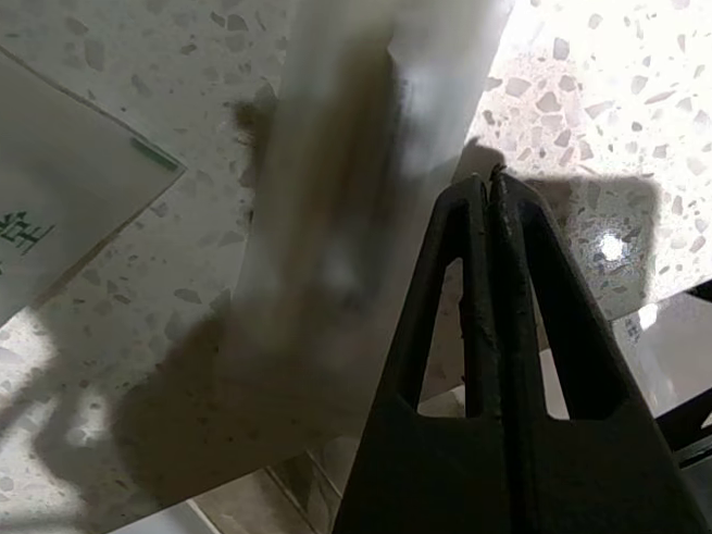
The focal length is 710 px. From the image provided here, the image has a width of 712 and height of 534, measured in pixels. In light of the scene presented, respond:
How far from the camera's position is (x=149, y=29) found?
127 millimetres

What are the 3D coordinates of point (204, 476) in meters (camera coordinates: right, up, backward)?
(-0.036, -0.050, -0.178)

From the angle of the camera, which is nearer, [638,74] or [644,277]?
[638,74]

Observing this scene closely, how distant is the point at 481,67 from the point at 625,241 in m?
0.049

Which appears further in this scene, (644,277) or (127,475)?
(127,475)

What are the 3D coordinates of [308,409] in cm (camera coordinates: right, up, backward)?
(-1.1, -3.3, -16.7)

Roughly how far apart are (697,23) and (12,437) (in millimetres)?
171

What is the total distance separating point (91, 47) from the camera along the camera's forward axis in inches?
5.05

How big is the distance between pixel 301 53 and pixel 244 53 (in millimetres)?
10

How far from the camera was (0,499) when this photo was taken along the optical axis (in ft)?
0.595

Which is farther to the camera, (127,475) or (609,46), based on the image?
(127,475)

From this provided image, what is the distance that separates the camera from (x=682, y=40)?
124mm

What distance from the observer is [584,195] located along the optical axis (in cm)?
13.9

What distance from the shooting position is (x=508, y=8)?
123 millimetres

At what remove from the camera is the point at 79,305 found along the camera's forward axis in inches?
6.07

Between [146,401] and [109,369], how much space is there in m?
0.011

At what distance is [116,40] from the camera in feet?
0.419

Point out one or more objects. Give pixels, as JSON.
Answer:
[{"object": "long slim see-through sleeve", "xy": [375, 53]}]
